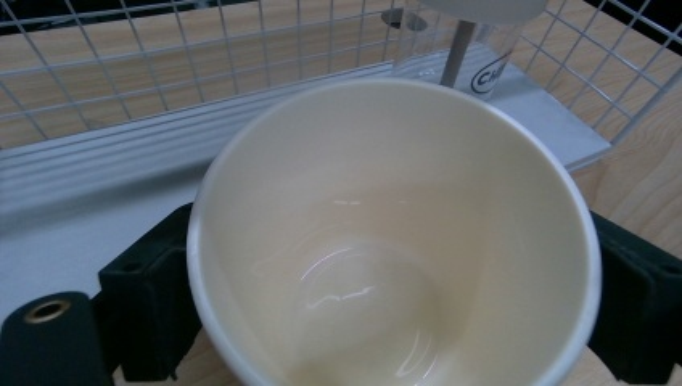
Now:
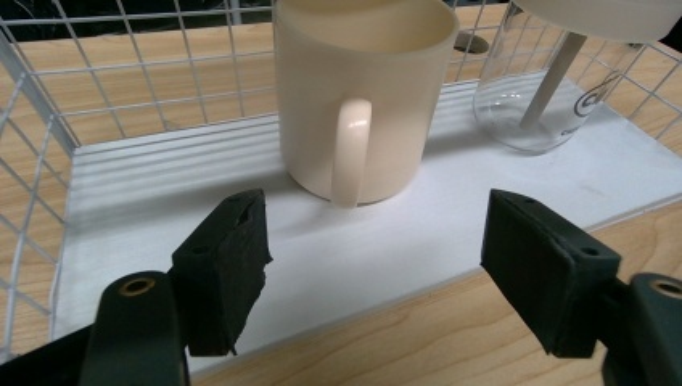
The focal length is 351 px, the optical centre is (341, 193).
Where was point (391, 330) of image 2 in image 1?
hidden
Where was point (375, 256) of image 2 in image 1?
hidden
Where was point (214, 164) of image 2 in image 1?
[136, 160]
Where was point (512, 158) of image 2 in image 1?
hidden
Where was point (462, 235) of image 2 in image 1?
hidden
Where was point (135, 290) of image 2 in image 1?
on the gripper
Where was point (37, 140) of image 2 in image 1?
out of view
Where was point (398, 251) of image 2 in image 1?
hidden
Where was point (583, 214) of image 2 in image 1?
hidden
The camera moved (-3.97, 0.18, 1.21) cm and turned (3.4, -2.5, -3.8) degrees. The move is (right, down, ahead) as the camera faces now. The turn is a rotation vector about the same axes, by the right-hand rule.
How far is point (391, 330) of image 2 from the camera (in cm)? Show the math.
Same point in image 1: hidden, so can't triangulate
Estimated depth ≈ 17.1 cm
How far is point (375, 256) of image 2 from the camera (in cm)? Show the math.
Same point in image 1: hidden, so can't triangulate
Estimated depth ≈ 17.8 cm
